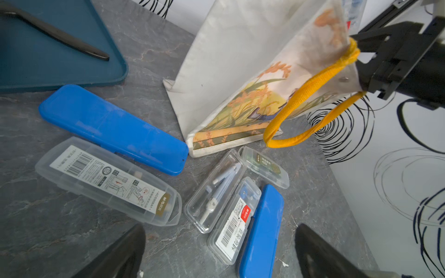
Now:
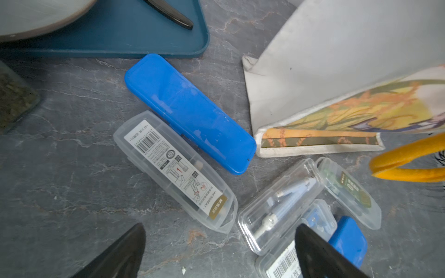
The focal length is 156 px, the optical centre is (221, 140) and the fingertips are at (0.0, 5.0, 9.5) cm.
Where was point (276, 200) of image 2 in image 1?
[213, 186]
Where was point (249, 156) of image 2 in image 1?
[183, 157]
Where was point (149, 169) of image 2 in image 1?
[85, 189]
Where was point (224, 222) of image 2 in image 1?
[171, 215]
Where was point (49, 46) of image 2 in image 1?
out of view
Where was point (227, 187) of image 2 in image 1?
[169, 187]
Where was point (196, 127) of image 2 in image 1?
[129, 142]
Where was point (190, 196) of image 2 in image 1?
[134, 202]
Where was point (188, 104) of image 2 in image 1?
[117, 125]
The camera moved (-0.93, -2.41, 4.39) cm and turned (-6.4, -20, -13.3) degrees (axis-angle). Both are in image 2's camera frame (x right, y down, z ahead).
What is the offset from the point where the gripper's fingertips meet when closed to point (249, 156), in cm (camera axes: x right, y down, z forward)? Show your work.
Same point in image 1: (183, 157)
Lens distortion: small
Corrected for the turn = (183, 157) rotated by (6.4, 20, 13.3) degrees = (237, 137)
Shift in y = 137 - 156 = -19 px
Pixels from centre = 137 - 140 = -3 px
Depth = (focal length × move down - pixels from centre × move ahead) / shift = (156 × (-2.41) - (-3) × 4.39) / (-19) = (-375.96 - (-13.17)) / (-19) = -362.79 / (-19) = 19.1 cm
Right of the camera ≈ 3.5 cm
Down from the camera ≈ 1.8 cm
From the fingertips = (right, down, depth) - fingertips = (3.5, 1.8, 19.1) - (0.0, 5.0, 9.5) = (3.5, -3.2, 9.6) cm
Between the fingers? no
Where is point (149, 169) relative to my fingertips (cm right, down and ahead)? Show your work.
Same point in image 1: (85, 189)
Lens distortion: small
Corrected for the turn = (85, 189) rotated by (6.4, 20, 13.3) degrees = (158, 143)
Shift in y = 143 - 169 = -26 px
Pixels from centre = 143 - 140 = 3 px
Depth = (focal length × move down - pixels from centre × move ahead) / shift = (156 × (-2.41) - 3 × 4.39) / (-26) = (-375.96 - 13.17) / (-26) = -389.13 / (-26) = 15.0 cm
Right of the camera ≈ -6.9 cm
Down from the camera ≈ 2.6 cm
From the fingertips = (right, down, depth) - fingertips = (-6.9, 2.6, 15.0) - (0.0, 5.0, 9.5) = (-6.9, -2.4, 5.5) cm
Between the fingers? no
